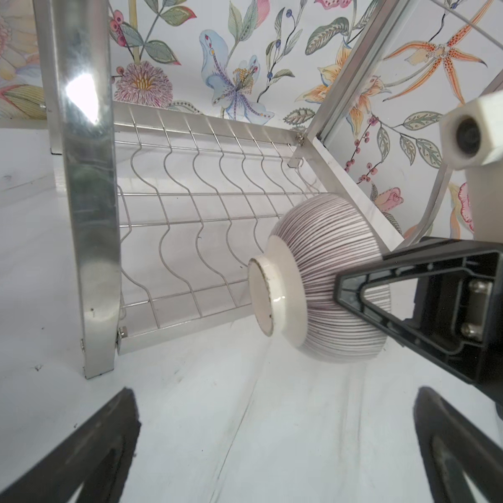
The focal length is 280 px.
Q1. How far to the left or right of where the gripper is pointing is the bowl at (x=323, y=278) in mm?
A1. right: 27

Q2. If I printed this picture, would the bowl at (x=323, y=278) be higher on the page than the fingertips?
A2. yes

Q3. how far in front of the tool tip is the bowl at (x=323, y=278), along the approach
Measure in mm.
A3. 68

